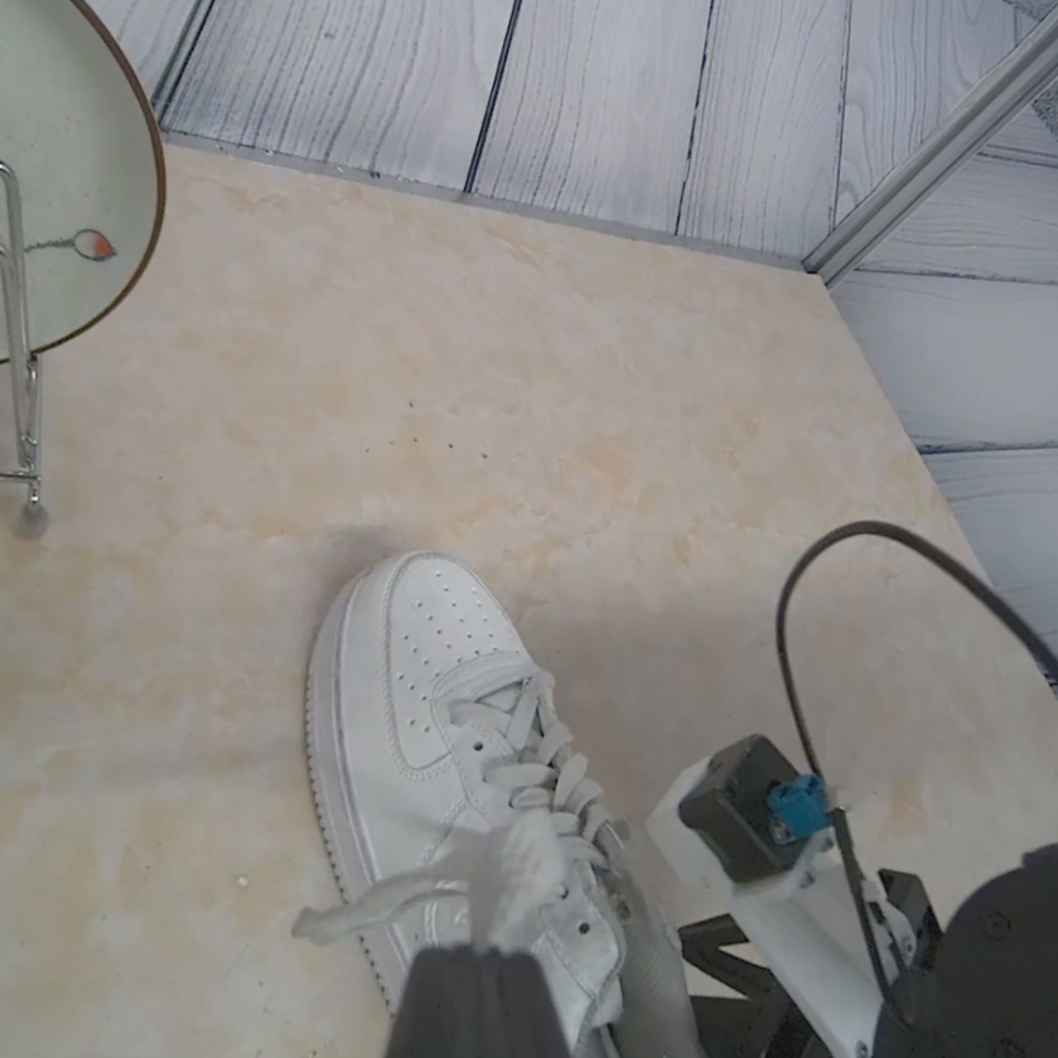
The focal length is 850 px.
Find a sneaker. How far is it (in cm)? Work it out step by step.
Pixel: (467, 829)
Edge pixels: (315, 790), (602, 804)
Span in the image = sqrt((602 - 315)^2 + (804 - 790)^2) = 287 px
Real span: about 11.4 cm
Depth = focal length * real span / span in the image = 850 * 11.4 / 287 = 33.8 cm
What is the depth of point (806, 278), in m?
0.845
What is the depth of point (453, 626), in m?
0.365
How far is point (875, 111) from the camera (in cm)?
73.5
